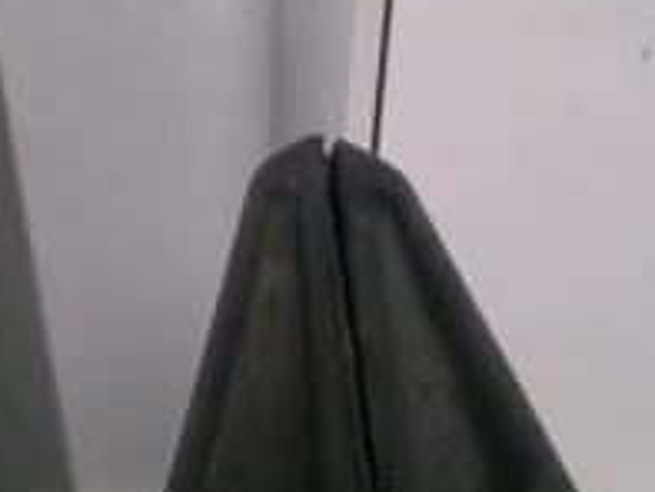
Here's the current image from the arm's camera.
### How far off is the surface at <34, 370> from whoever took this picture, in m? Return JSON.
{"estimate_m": 0.787}

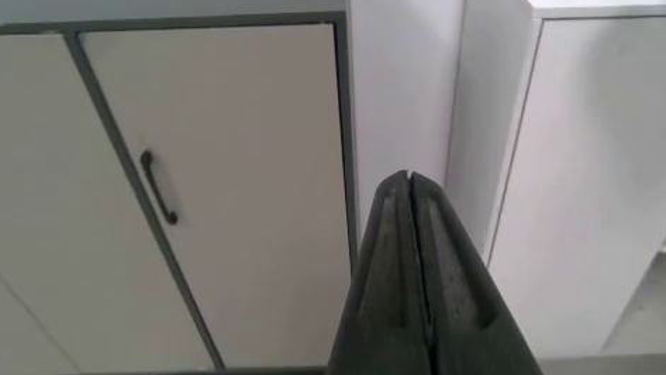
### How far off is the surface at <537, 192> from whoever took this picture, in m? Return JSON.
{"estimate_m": 0.593}

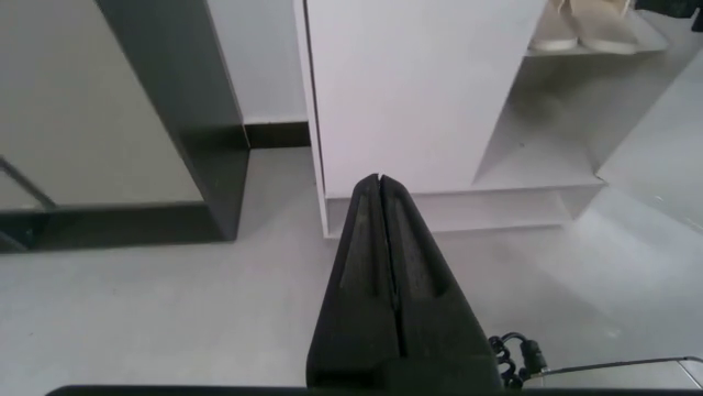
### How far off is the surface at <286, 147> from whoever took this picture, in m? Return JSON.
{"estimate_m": 0.905}

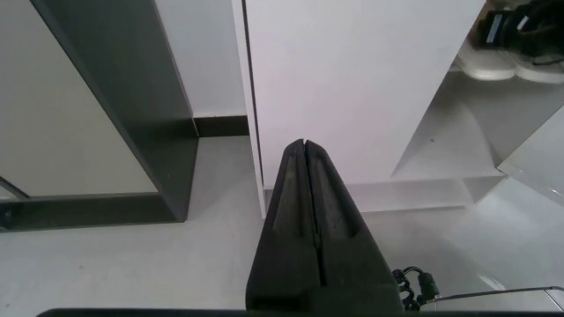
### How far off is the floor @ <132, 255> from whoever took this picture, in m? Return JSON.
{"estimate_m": 0.647}

